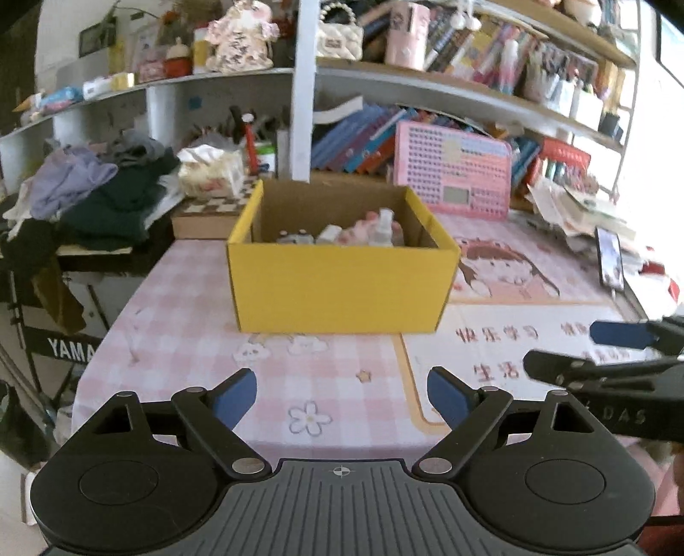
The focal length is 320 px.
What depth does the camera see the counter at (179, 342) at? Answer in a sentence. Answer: That's 33.8 cm.
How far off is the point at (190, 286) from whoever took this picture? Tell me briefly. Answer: Looks like 42.2 cm.
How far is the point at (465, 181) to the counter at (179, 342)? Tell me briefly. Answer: About 70.3 cm apart.
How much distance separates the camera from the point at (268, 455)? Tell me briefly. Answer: 25.2 cm or so.
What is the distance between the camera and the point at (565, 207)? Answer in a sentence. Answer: The camera is 65.8 cm from the point at (565, 207).
